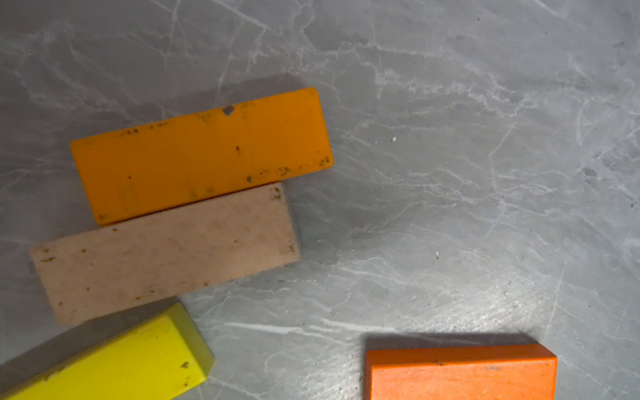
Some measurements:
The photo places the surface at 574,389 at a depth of 15.7 cm.
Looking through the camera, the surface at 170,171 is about 13.9 cm away.
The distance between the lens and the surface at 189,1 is 14.9 cm.
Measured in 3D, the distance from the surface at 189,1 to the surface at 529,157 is 15.1 cm.
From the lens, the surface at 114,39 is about 15.1 cm away.
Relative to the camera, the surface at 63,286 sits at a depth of 14.2 cm.
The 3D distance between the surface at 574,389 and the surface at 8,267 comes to 25.5 cm.
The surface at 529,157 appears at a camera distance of 15.0 cm.
